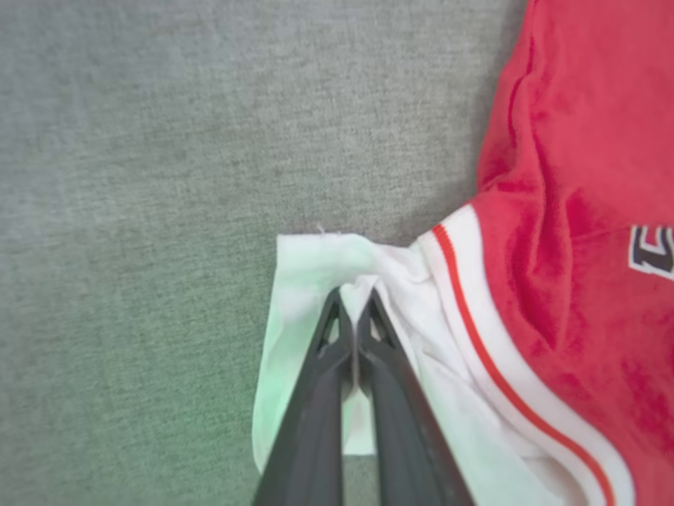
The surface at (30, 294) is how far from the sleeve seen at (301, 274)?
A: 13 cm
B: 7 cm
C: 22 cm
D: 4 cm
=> B
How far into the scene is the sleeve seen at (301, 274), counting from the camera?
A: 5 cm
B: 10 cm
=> B
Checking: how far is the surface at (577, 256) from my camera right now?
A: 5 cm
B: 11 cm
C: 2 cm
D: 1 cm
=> B
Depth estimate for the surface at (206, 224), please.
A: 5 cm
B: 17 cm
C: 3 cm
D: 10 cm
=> D
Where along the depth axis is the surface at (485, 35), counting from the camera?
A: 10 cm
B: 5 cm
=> A
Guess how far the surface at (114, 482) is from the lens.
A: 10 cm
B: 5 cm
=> A
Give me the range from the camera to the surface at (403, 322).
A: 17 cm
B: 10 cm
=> B
